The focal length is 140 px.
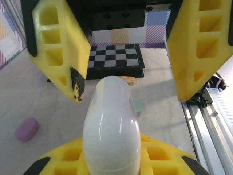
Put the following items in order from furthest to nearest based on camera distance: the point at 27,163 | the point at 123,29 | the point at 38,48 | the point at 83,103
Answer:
the point at 123,29, the point at 83,103, the point at 27,163, the point at 38,48

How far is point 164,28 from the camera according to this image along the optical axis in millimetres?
673

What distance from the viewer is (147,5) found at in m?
0.124

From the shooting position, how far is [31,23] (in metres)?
0.081

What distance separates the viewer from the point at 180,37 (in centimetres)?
9.0

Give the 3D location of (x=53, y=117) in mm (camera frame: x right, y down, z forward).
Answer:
(-175, 83, 405)

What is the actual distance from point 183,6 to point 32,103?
18.90 inches

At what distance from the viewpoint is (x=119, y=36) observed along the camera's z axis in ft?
2.384

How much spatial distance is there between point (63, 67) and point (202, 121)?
15.54 inches

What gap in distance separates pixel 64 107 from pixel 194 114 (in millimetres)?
369

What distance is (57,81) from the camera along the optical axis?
0.276 feet

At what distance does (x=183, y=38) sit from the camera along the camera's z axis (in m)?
0.085

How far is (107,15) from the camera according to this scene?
0.124 metres

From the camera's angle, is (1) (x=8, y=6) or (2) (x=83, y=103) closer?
(2) (x=83, y=103)

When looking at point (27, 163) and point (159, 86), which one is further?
point (159, 86)

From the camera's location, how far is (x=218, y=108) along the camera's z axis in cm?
39.0

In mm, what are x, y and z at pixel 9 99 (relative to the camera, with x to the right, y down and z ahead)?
(-349, 39, 469)

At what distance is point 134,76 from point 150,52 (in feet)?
0.638

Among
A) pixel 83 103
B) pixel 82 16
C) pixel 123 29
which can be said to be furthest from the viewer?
pixel 123 29

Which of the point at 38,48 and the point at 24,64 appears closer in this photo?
the point at 38,48

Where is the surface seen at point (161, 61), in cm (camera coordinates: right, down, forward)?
(19.2, -10.9, 57.7)

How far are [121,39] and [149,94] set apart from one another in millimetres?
404

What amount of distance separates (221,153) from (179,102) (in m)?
0.155
